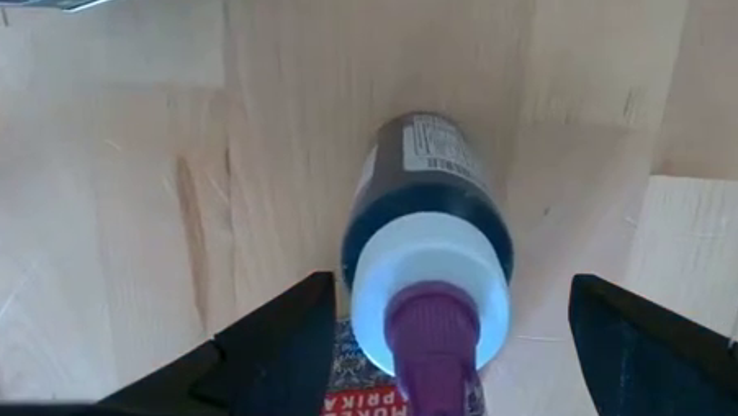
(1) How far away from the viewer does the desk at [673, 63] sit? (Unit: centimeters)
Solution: 16.0
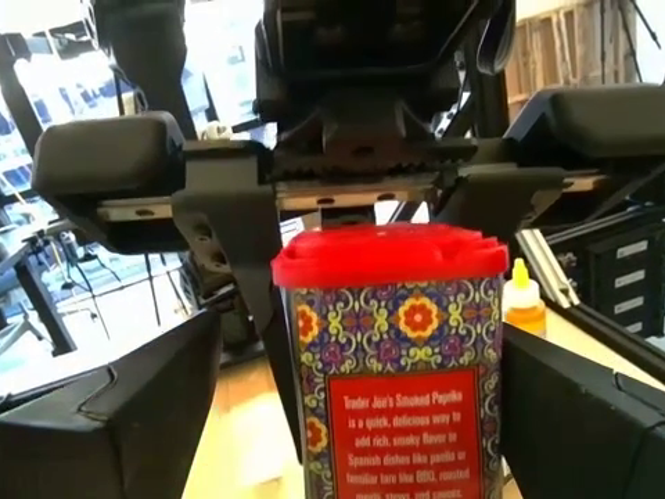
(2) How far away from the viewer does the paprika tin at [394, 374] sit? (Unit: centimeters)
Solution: 8.6
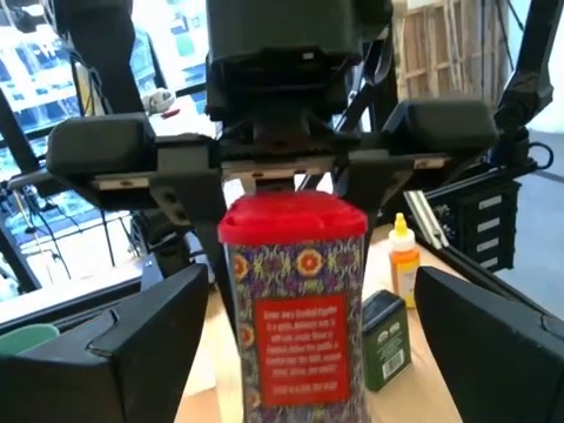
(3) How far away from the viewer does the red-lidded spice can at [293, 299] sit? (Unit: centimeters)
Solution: 11.7
